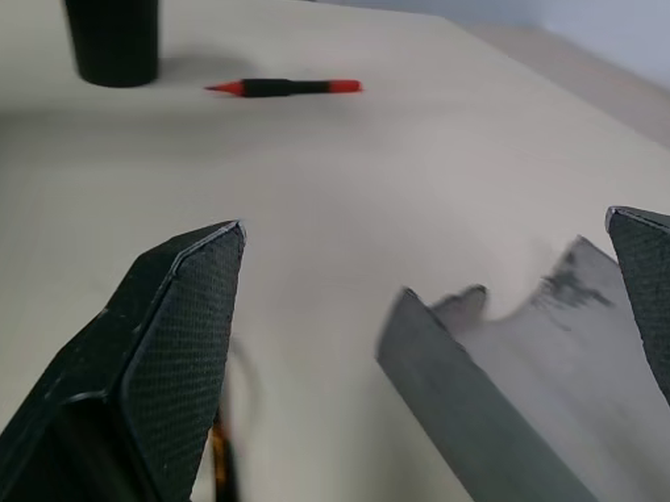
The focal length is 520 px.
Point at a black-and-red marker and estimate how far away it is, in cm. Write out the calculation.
Position in the image: (254, 87)
Edge pixels: (207, 88), (361, 88)
Apparent size = 361 - 207 = 154 px
Actual size ≈ 13.2 cm
Distance from the camera = focal length · actual size / apparent size = 520 · 13.2 / 154 = 44.6 cm
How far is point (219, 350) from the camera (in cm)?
8.6
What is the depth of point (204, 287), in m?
0.08
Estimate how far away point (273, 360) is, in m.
0.20
